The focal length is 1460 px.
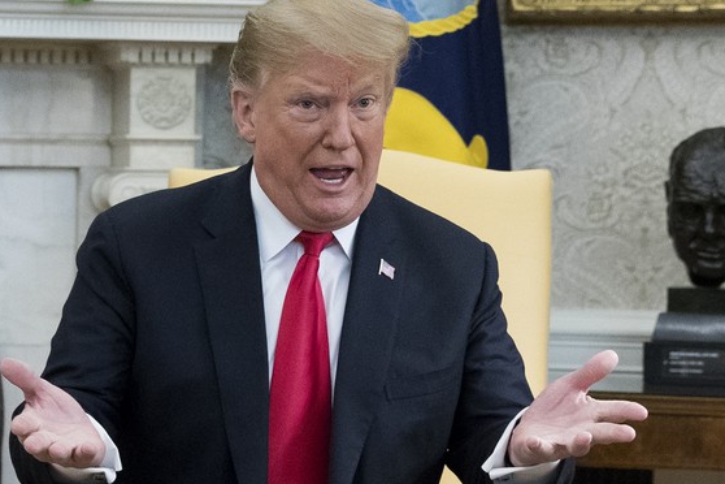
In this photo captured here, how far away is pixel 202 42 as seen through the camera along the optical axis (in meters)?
3.71

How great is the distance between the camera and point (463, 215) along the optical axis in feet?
8.74

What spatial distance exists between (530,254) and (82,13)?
152cm

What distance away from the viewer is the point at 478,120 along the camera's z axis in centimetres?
360

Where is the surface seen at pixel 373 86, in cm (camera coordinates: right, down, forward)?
(1, -21, 198)

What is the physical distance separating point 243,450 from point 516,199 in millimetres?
933

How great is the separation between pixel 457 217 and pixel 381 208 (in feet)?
1.66

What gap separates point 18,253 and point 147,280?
77.5 inches

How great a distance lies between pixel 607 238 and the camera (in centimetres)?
390

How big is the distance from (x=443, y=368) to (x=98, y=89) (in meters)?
2.08

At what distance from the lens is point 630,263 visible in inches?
153

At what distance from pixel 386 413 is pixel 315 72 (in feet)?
1.56

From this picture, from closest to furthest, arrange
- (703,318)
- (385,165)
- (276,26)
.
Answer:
(276,26)
(385,165)
(703,318)

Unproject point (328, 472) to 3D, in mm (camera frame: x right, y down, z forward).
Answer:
(-47, 315, 1989)

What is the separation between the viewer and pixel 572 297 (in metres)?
3.92

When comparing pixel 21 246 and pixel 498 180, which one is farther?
pixel 21 246

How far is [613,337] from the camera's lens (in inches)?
152

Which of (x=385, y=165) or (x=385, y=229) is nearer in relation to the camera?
(x=385, y=229)

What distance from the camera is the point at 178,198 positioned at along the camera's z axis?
85.5 inches

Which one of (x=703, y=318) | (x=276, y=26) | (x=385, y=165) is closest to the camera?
(x=276, y=26)

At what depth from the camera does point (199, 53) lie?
149 inches

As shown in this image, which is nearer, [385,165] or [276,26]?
[276,26]

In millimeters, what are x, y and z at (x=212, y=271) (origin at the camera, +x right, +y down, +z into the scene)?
(-212, 41, 2052)
